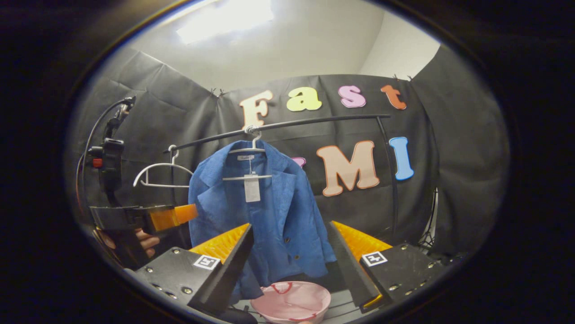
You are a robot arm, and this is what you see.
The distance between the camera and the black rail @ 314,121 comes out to 46.6 centimeters.
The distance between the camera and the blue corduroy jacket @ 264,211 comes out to 43.6 centimeters.
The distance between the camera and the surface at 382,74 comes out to 101.1 centimeters.
